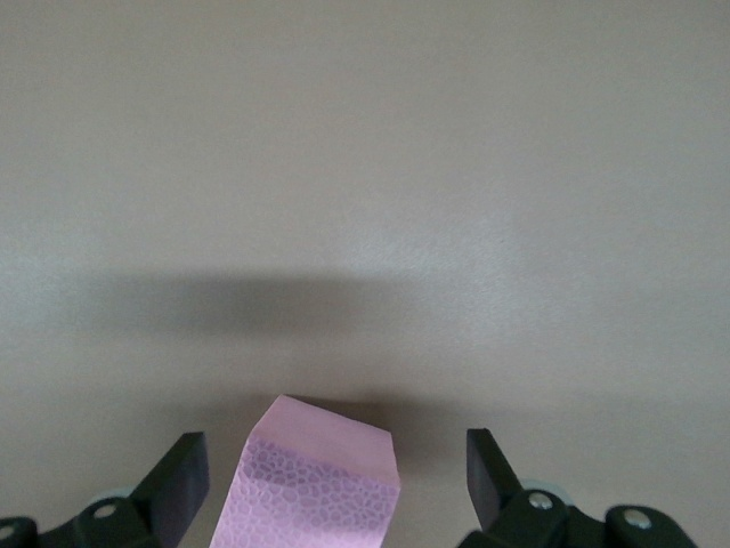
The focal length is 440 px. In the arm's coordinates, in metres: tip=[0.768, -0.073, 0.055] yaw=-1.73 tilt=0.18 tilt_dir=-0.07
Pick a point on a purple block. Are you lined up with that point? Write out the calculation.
Purple block: at (315, 484)
Spot straight below the gripper: (346, 405)
Offset right in the image ≈ -0.008 m
Offset up in the image ≈ -0.013 m
Image right, in the arm's axes = (cos(yaw), sin(yaw)) = (cos(-1.73), sin(-1.73)) = (-0.159, -0.987)
Image up, in the arm's axes = (-sin(yaw), cos(yaw)) = (0.987, -0.159)
Move = offset right * image right + offset up * image up = -0.008 * (-0.159, -0.987) + (-0.013) * (0.987, -0.159) = (-0.012, 0.010) m
Goal = tip + move = (0.768, -0.073) + (-0.012, 0.010) = (0.756, -0.063) m
Length of the move = sqrt((-0.012)^2 + 0.010^2) = 0.016 m
Lined up (within 0.02 m)? 0.016 < 0.02, so yes
